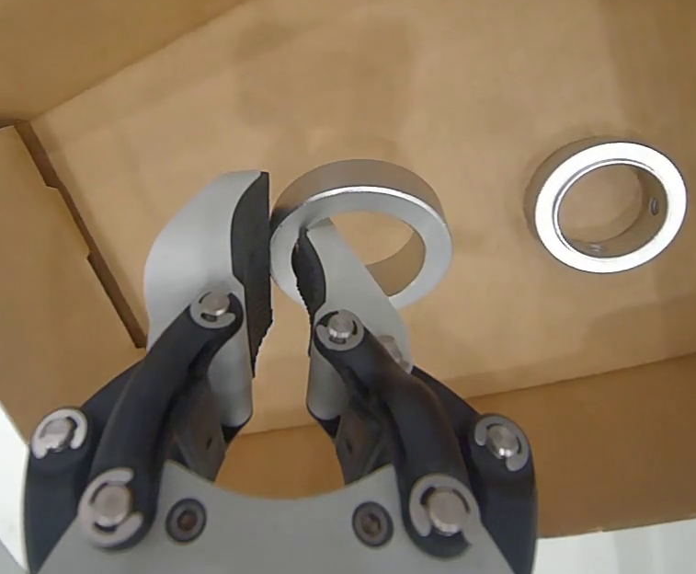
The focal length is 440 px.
The spot at (616, 511) sits 0.171 m from the camera.
The spot at (81, 316) sits 0.202 m from the camera.
The spot at (340, 327) sits 0.091 m from the camera.
The spot at (133, 440) sits 0.066 m from the camera.
